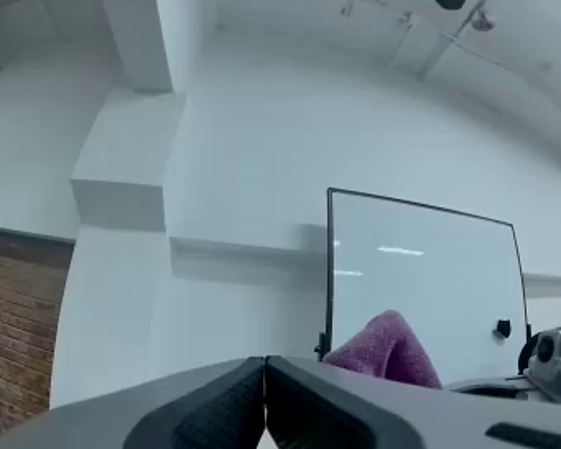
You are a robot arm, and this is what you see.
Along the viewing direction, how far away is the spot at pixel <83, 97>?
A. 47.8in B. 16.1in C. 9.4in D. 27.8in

A

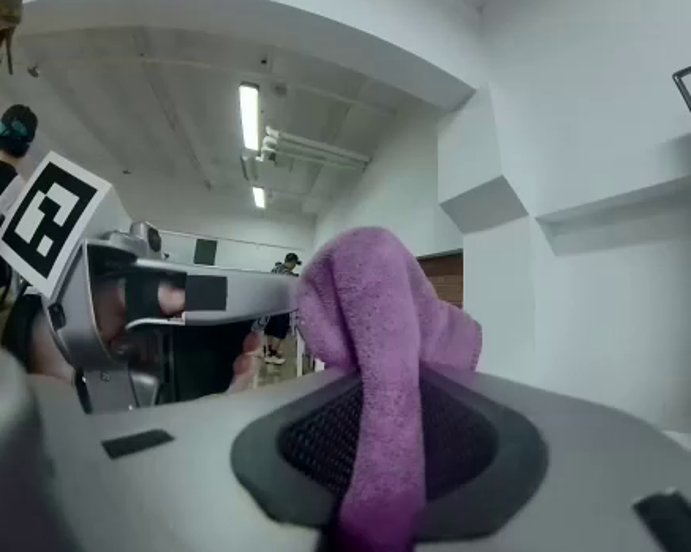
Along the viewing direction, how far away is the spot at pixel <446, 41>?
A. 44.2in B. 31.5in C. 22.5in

B

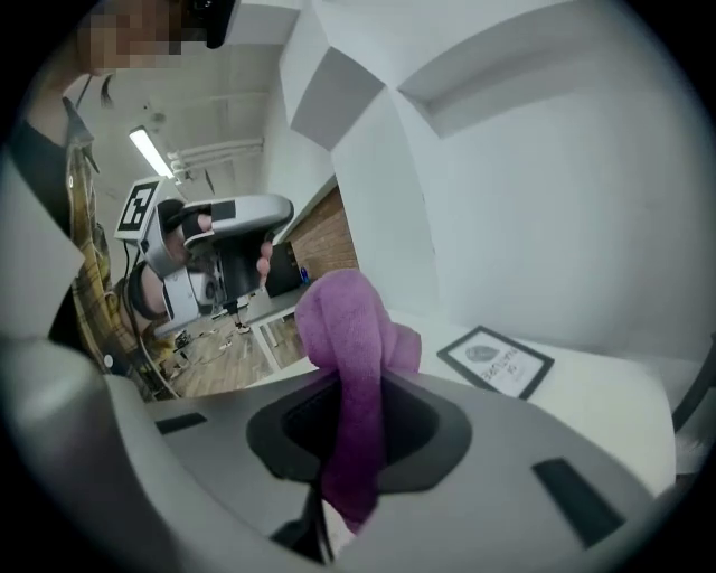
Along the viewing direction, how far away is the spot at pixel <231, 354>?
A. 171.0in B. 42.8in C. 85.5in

C

